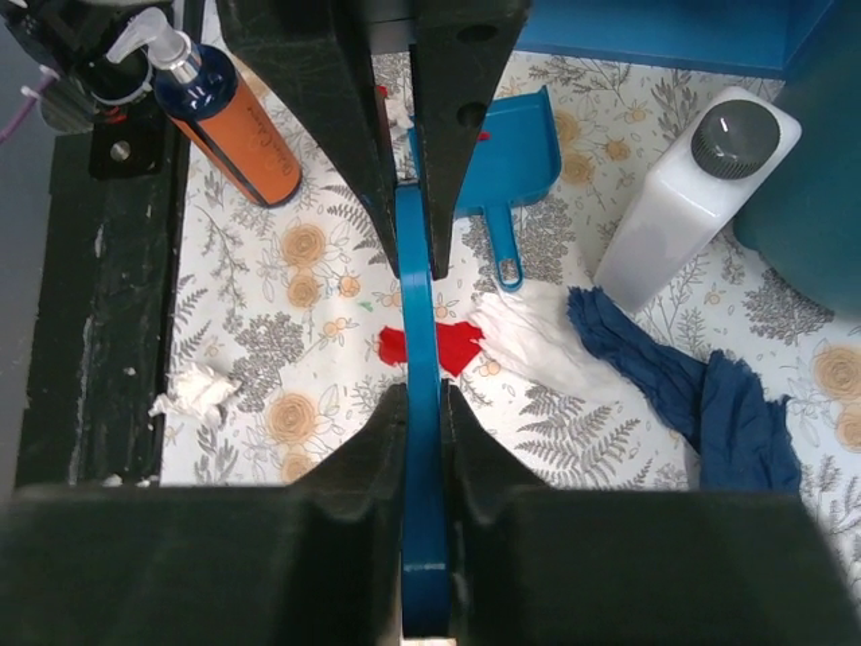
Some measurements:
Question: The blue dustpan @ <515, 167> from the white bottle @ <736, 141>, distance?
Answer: 8.5 inches

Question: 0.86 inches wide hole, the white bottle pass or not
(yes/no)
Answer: no

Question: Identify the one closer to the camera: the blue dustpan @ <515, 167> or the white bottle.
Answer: the white bottle

